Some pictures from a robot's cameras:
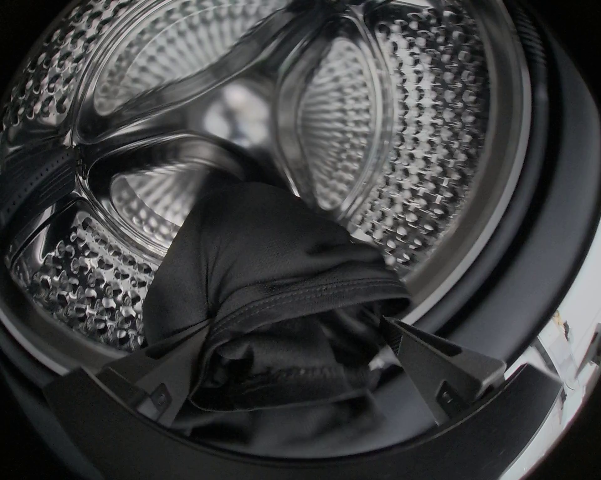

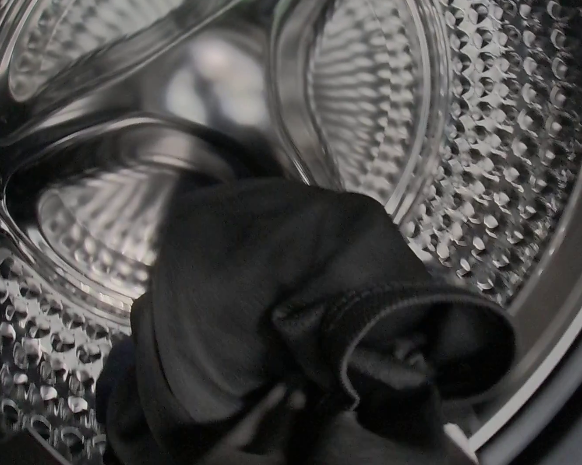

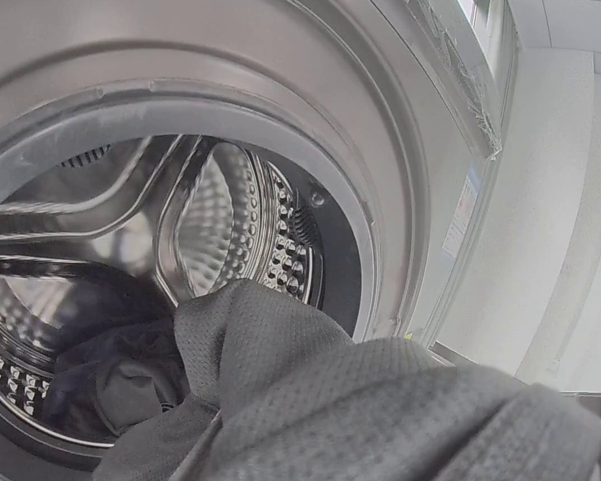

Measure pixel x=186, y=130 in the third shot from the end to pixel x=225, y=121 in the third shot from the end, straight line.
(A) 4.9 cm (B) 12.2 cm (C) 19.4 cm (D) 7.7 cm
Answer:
(A) 4.9 cm
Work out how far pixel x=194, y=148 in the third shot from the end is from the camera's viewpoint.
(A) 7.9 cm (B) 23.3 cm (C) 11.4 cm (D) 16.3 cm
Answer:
(D) 16.3 cm
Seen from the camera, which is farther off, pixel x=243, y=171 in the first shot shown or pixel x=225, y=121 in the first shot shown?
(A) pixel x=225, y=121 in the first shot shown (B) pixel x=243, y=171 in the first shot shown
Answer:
(B) pixel x=243, y=171 in the first shot shown
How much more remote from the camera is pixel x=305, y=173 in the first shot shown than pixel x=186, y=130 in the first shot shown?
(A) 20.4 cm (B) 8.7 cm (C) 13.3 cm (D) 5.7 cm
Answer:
(B) 8.7 cm
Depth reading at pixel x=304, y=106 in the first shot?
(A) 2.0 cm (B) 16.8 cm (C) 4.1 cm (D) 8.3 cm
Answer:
(B) 16.8 cm
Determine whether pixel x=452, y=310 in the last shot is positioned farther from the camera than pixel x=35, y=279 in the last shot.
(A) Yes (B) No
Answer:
(A) Yes
